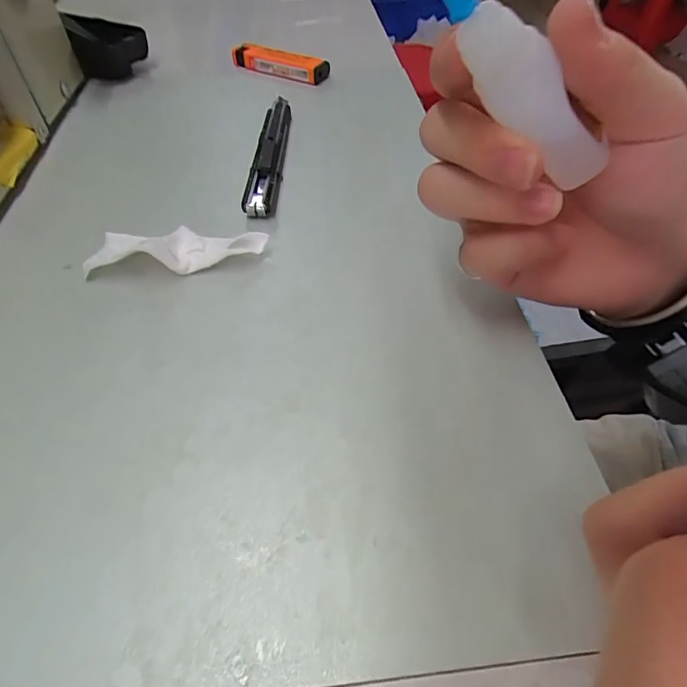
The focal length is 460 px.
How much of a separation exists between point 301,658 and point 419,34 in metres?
1.62

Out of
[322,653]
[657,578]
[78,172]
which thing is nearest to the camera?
[657,578]

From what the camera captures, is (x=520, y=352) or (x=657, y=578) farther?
(x=520, y=352)

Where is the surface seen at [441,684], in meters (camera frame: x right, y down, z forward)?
(0.025, 0.089, 0.119)

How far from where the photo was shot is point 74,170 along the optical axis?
282mm

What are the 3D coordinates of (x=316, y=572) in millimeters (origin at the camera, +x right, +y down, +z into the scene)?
(-8, 68, 137)

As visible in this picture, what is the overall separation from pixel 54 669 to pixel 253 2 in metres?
0.71

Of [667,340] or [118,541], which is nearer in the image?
[118,541]

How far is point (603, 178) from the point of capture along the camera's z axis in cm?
15.0

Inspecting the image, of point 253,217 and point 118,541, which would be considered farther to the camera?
point 253,217

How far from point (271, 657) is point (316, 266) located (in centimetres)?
16.1

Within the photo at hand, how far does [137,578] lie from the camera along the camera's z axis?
136 mm

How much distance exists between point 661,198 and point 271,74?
1.018 ft

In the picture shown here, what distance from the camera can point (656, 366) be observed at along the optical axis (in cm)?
17.6

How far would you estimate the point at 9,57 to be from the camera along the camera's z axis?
10.29 inches

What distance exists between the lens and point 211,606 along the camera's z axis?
13.1cm

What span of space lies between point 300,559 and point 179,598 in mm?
36

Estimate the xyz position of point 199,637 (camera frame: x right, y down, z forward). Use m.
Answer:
(-0.040, 0.081, 0.126)

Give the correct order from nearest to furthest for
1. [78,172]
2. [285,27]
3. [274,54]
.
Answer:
[78,172], [274,54], [285,27]

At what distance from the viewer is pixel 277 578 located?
5.33 inches

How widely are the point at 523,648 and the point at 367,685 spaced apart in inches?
1.72

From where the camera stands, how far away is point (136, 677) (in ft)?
0.39

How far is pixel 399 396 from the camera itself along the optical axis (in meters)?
0.18
